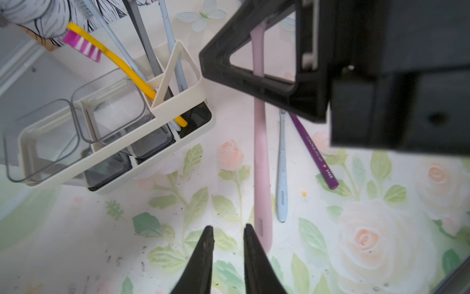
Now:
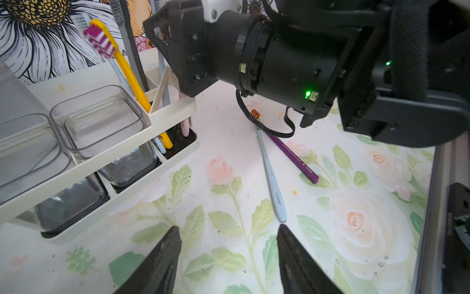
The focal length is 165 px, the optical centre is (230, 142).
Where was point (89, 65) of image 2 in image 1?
[120, 15]
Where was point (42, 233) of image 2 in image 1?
[88, 187]
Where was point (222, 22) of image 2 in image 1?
moved
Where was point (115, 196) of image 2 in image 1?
[136, 167]
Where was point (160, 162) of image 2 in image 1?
[174, 140]
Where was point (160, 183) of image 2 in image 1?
[175, 158]
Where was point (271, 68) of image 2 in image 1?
moved
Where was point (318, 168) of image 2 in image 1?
[342, 172]
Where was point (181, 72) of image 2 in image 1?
moved
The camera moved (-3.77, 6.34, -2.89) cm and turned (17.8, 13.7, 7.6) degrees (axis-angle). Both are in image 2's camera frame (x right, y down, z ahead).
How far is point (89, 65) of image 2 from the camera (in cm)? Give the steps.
Same point in image 1: (120, 15)
Lens distortion: small, but non-square pixels can throw off triangulation
Depth by eye ≈ 43.1 cm
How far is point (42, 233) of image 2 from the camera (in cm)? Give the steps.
Same point in image 1: (88, 187)
Lens distortion: small, but non-square pixels can throw off triangulation
Depth by eye ≈ 19.1 cm
